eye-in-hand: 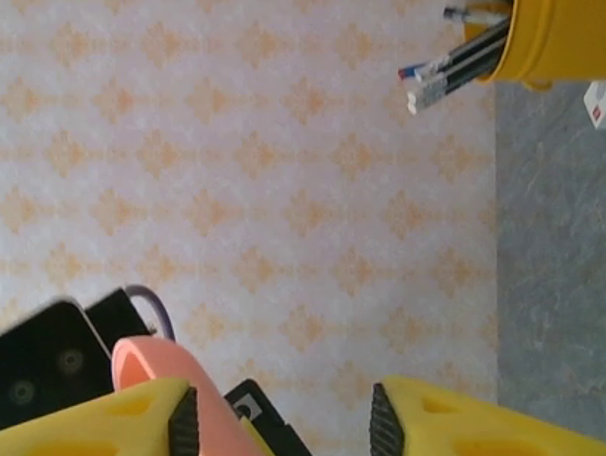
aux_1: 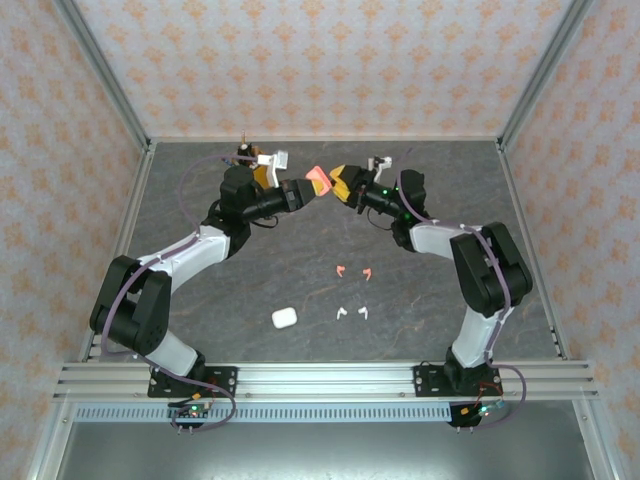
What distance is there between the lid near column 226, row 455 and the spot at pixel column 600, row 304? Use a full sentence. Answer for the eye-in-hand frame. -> Taking depth into account, the lid near column 226, row 455 and the spot at pixel column 600, row 304 are 15.7 inches apart.
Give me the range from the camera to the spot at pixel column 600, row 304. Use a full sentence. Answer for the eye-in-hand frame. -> The distance from the camera to the spot at pixel column 600, row 304 is 17.0 inches.
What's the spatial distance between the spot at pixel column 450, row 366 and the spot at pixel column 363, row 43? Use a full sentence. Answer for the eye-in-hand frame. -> From the spot at pixel column 450, row 366 to the spot at pixel column 363, row 43 it is 16.6 inches.
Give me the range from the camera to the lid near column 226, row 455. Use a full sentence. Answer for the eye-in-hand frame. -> The z-distance from the camera to the lid near column 226, row 455 is 4.2 inches.
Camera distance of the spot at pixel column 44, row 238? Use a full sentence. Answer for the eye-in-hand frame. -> Seen from the camera, the spot at pixel column 44, row 238 lies at a depth of 28.7 inches.
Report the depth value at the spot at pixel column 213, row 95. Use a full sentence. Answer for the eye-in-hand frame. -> The spot at pixel column 213, row 95 lies at roughly 28.5 inches from the camera.
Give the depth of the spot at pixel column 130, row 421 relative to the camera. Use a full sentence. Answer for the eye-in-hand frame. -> Seen from the camera, the spot at pixel column 130, row 421 lies at a depth of 2.9 inches.
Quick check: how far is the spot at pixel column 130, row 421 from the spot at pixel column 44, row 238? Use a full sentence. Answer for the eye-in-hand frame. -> A straight line from the spot at pixel column 130, row 421 to the spot at pixel column 44, row 238 would be 28.5 inches long.
